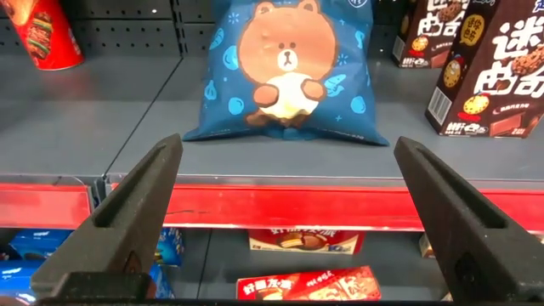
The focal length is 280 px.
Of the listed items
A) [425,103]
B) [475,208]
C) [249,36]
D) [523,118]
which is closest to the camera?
[475,208]

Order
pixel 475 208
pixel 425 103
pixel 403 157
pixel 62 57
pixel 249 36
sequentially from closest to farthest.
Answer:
pixel 475 208 → pixel 403 157 → pixel 249 36 → pixel 425 103 → pixel 62 57

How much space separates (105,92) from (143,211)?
345mm

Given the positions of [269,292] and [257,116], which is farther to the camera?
[269,292]

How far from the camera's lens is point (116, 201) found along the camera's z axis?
8.3cm

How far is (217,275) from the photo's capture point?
0.601m

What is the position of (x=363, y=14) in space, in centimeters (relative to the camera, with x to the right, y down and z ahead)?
(8.3, -12.4, 24.9)

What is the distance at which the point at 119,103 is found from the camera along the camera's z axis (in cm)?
34.3

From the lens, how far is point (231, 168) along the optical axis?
9.90 inches

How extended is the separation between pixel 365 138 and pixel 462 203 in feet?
0.614

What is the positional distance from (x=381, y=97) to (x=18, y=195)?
1.317 ft

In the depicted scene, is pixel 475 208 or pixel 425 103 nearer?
pixel 475 208

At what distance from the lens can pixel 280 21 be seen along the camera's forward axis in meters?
0.233

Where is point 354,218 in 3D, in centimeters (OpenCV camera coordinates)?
(7.4, 5.9, 24.7)

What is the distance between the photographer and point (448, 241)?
0.086 meters

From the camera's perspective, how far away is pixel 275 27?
23.4cm

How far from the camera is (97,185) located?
24.9cm

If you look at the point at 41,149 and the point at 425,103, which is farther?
the point at 425,103

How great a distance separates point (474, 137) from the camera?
289mm

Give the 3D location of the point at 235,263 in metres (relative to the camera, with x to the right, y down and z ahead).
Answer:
(-0.079, 0.247, 0.620)

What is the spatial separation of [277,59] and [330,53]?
0.046 metres

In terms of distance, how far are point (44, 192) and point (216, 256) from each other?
0.440m

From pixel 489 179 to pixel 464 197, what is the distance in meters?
0.200
